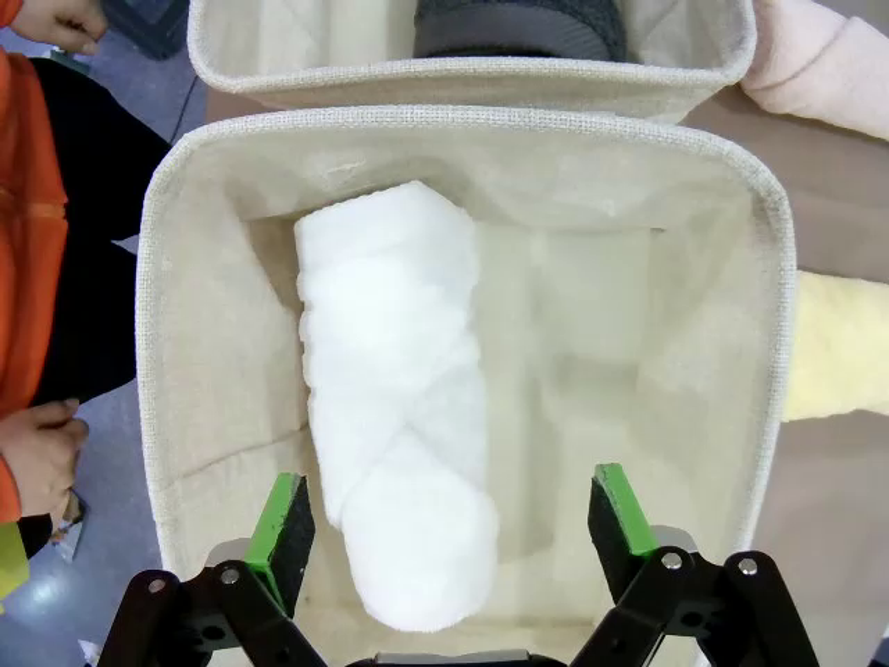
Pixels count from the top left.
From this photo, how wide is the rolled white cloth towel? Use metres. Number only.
0.083
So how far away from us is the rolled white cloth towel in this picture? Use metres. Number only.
0.217
